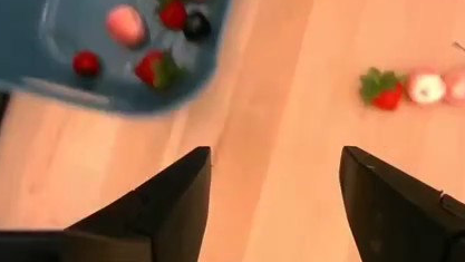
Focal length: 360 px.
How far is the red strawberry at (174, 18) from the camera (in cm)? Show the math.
Physical size ~ 2.6 cm
Edge pixels: (168, 1), (178, 29)
Size in the image = sqrt((178 - 168)**2 + (29 - 1)**2) = 30 px
Distance from the camera = focal length * physical size / size in the image = 360 * 2.6 / 30 = 31.2 cm
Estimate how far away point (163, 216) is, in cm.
6.5
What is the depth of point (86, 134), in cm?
32.2
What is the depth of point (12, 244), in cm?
3.5
